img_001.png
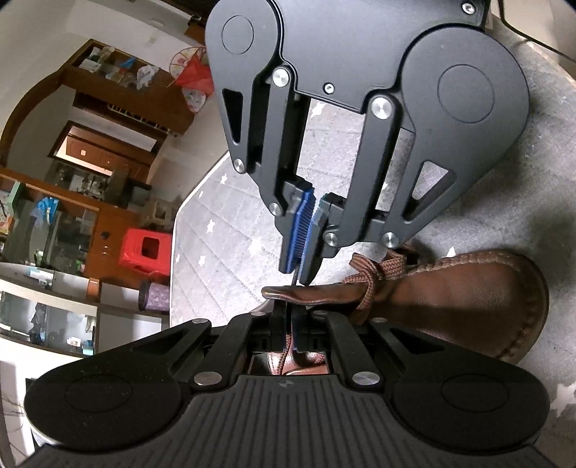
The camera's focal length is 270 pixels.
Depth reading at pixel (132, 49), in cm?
Maybe 249.4 centimetres.
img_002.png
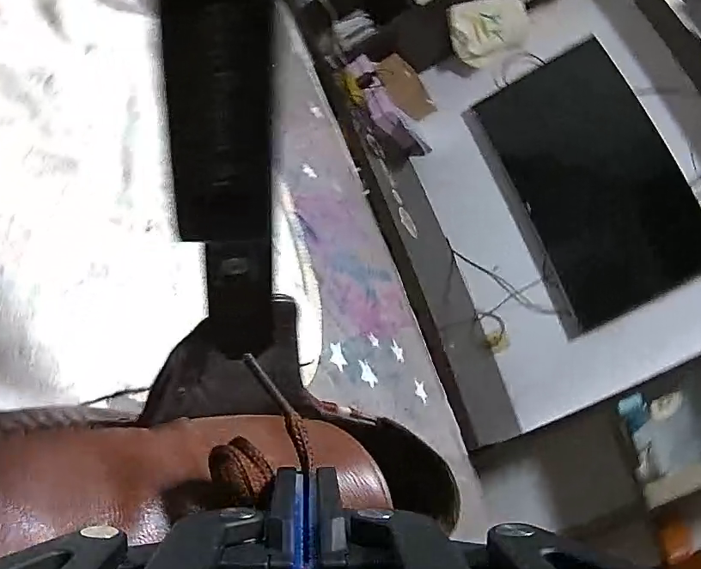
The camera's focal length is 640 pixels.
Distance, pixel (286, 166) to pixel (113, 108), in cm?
Estimated: 20.8 centimetres.
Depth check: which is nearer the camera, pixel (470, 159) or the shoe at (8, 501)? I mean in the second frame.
The shoe at (8, 501) is the nearer one.
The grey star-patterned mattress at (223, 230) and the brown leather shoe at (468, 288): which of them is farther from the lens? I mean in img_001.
The grey star-patterned mattress is further.
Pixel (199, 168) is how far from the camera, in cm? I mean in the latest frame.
12.8 centimetres, roughly.
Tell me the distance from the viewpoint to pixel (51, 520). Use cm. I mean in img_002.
It's roughly 14.5 centimetres from the lens.
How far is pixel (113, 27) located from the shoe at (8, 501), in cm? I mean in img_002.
The distance is about 36.1 centimetres.
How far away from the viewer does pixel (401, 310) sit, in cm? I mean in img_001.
Somewhere near 14.5 centimetres.
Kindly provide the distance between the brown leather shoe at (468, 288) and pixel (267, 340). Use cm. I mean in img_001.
10.7 centimetres or so.
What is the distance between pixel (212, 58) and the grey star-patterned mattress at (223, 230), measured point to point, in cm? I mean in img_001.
I get 28.8 centimetres.
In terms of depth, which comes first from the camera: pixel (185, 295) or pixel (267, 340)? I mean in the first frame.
Looks like pixel (267, 340).
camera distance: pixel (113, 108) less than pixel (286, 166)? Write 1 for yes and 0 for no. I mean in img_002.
1
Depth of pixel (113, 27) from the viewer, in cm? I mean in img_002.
Estimated at 40.1 centimetres.
